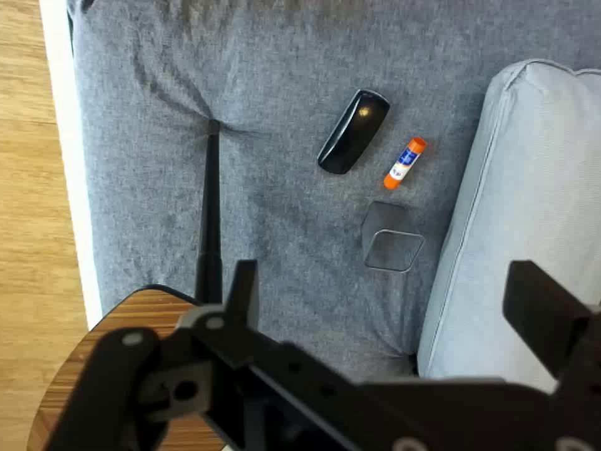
Which has the larger distance to the camera, the spot at pixel (389, 282) or the black case near (355, 131)? Between the spot at pixel (389, 282) and the black case near (355, 131), the more distant from the lens is the spot at pixel (389, 282).
If you measured from the camera, would the spot at pixel (295, 115) or the spot at pixel (87, 351) be closer? The spot at pixel (295, 115) and the spot at pixel (87, 351) differ in depth, and the closer of them is the spot at pixel (87, 351).
farther from camera: the spot at pixel (429, 338) than the spot at pixel (426, 52)? Yep.
